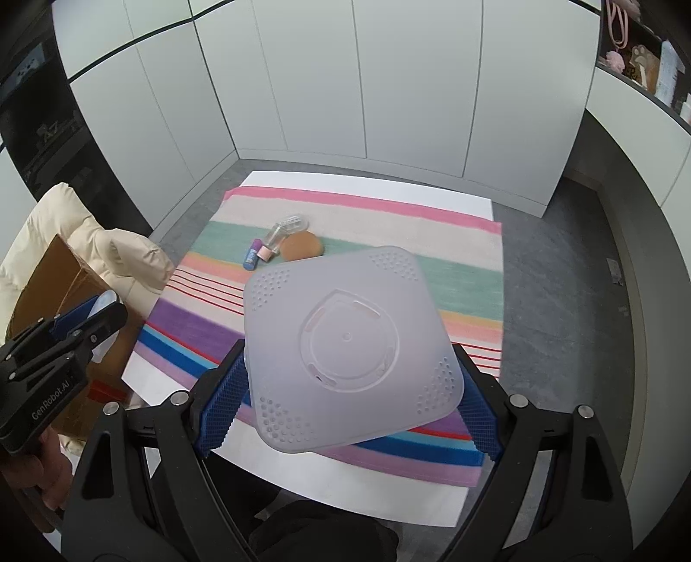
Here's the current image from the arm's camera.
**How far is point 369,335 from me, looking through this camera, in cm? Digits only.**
9.7

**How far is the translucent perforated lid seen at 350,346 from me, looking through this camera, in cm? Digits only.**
9.5

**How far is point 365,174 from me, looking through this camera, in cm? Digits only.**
126.8

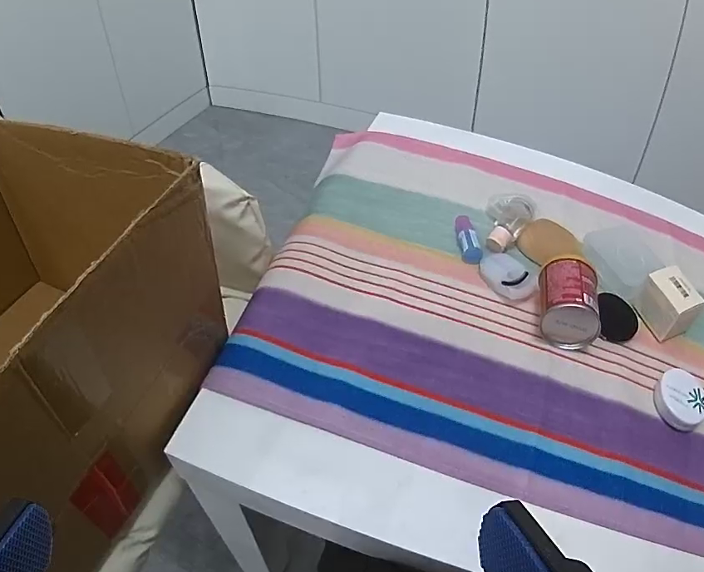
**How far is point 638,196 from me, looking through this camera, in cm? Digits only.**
59.4

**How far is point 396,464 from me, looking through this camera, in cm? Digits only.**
33.9

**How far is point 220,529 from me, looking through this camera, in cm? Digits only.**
47.3

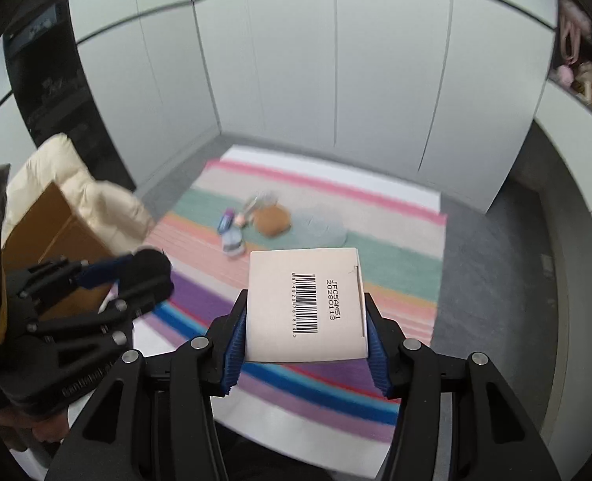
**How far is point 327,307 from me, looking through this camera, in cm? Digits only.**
9.4

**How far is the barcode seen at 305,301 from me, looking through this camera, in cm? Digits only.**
9.6

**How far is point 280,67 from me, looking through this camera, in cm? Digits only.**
99.8

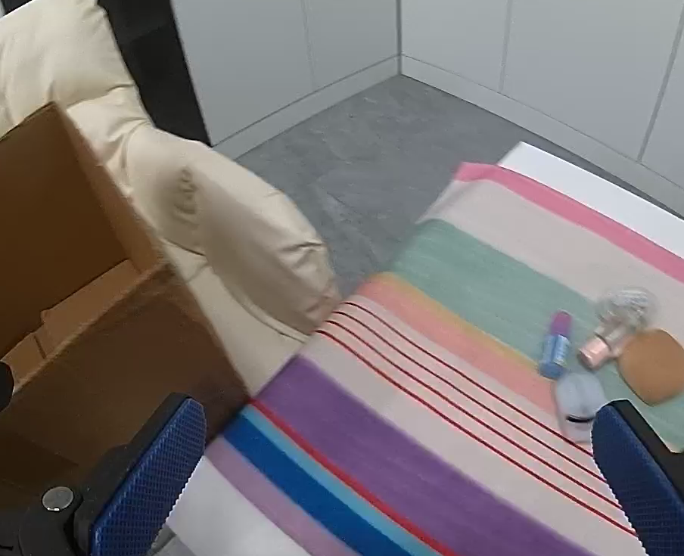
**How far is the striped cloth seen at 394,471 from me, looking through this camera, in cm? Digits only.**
30.1

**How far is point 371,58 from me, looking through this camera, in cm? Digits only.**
142.9

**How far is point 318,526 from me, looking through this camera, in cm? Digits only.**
28.2

